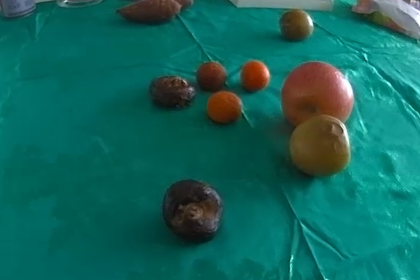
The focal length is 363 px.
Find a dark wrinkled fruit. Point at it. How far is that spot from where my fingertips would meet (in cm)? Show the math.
Where the fingertips would meet: pixel (174, 279), depth ≈ 13.1 cm
Dark wrinkled fruit: pixel (192, 210), depth ≈ 23.3 cm
Ahead = object depth − fingertip depth = 23.3 − 13.1 = 10.2 cm
Right of the fingertips ≈ 1.1 cm
Down from the fingertips ≈ -1.9 cm
Straight-line distance = √(ahead² + right² + down²) = √(10.2² + 1.1² + (-1.9)²) = 10.4 cm
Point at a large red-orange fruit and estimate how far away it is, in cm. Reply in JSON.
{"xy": [318, 91], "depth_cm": 28.8}
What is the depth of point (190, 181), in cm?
24.3
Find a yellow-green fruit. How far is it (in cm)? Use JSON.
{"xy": [319, 144], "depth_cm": 26.3}
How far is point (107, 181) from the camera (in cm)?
28.1
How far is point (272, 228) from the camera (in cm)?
25.2
